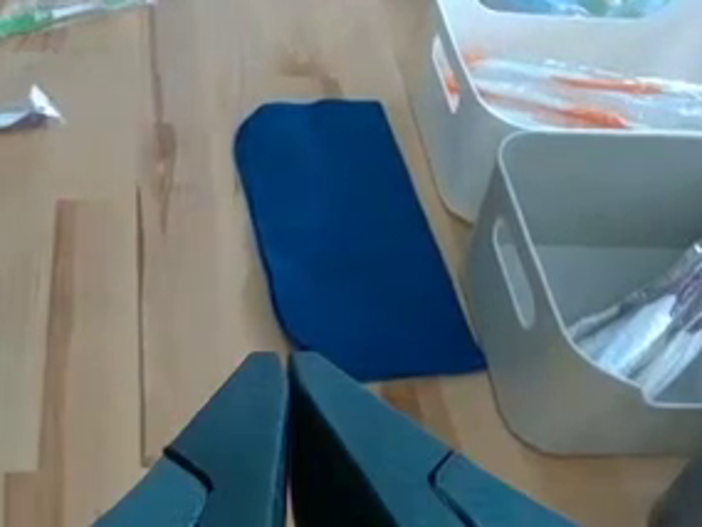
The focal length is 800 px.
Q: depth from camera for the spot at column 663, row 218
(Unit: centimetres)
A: It's about 46.8 centimetres away.
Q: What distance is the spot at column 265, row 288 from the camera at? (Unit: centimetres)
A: 41.1 centimetres from the camera.
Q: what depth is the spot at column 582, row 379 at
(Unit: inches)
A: 13.5 inches from the camera.
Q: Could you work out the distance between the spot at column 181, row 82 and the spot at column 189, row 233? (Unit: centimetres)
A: I'd say 12.4 centimetres.
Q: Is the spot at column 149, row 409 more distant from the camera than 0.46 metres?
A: no
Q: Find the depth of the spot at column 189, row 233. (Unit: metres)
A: I'd say 0.422 metres.
